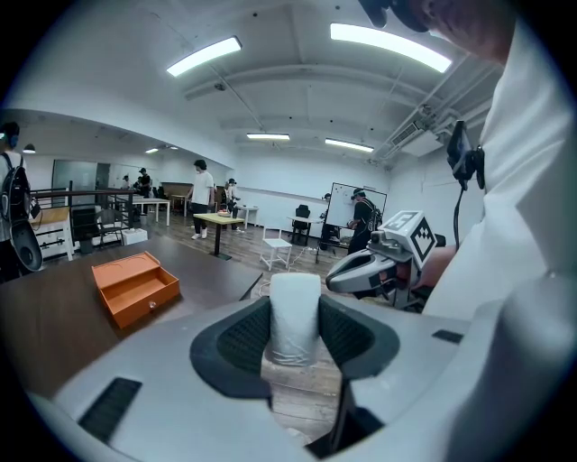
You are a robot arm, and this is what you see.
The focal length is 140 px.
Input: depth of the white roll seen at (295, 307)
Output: 9.3 centimeters
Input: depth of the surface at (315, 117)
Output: 291.0 centimeters
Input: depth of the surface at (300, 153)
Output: 451.8 centimeters
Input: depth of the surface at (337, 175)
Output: 438.5 centimeters
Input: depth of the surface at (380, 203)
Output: 259.8 centimeters
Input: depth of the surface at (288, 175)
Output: 473.5 centimeters
